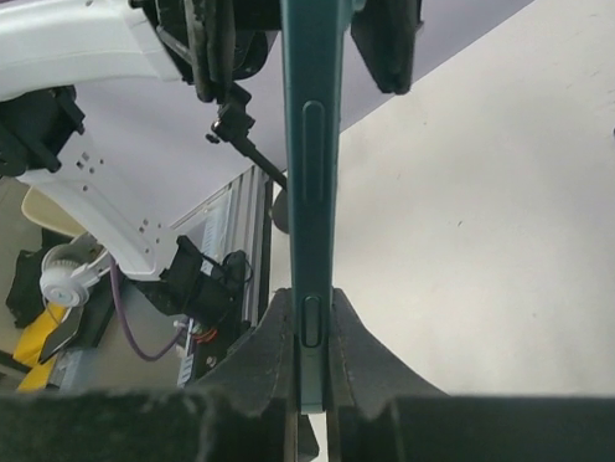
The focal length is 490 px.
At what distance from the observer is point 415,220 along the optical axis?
1.785 feet

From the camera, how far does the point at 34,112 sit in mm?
397

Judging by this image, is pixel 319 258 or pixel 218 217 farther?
pixel 218 217

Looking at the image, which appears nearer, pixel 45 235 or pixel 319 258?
pixel 319 258

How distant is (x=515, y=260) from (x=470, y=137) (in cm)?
18.9

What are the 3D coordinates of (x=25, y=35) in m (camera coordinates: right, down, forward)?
(-0.174, -0.120, 0.302)

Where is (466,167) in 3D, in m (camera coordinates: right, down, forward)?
(0.178, -0.071, 0.537)

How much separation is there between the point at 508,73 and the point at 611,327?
0.349 meters

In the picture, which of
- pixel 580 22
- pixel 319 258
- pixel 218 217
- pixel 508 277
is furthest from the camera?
pixel 218 217

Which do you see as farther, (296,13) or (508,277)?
(508,277)

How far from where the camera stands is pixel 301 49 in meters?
0.072

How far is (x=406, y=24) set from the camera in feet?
0.302

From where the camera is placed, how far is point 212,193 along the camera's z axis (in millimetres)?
945

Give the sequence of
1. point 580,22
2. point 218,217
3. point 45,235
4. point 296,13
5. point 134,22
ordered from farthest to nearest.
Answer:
point 45,235 > point 218,217 > point 580,22 > point 134,22 > point 296,13

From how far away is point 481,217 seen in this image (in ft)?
1.585

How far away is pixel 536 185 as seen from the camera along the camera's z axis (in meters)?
0.459

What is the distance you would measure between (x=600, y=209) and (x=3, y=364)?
303.3cm

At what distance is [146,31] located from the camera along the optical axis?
0.273m

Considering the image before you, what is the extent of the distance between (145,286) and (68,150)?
8.17 inches

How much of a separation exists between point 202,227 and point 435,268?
0.537 meters

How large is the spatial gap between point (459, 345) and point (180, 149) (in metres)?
0.628

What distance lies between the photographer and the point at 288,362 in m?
0.090

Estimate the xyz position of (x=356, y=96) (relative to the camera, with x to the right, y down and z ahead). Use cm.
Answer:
(8.1, -22.1, 80.0)
